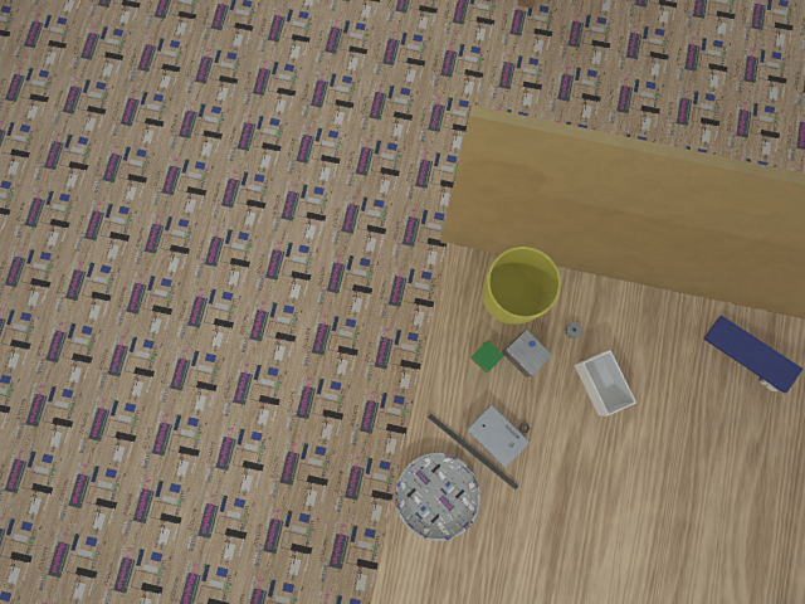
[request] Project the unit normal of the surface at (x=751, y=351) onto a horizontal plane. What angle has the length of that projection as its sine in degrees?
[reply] around 8 degrees
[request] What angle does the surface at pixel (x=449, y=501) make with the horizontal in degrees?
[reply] around 0 degrees
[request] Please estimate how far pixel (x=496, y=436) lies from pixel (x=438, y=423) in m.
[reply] around 0.102 meters
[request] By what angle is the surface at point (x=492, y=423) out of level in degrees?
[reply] around 0 degrees
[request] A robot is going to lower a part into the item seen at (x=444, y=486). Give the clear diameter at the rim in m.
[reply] around 0.134 meters
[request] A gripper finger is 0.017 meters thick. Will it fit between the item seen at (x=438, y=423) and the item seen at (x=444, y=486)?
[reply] yes
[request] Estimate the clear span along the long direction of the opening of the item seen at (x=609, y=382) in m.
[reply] around 0.092 meters
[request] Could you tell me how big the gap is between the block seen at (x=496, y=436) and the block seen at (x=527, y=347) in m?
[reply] around 0.081 meters
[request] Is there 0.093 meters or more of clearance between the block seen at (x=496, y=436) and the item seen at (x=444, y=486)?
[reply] no
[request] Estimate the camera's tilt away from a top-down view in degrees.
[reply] around 10 degrees
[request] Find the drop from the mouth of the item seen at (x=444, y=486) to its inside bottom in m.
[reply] around 0.026 meters
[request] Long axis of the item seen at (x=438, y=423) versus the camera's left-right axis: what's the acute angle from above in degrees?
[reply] around 39 degrees
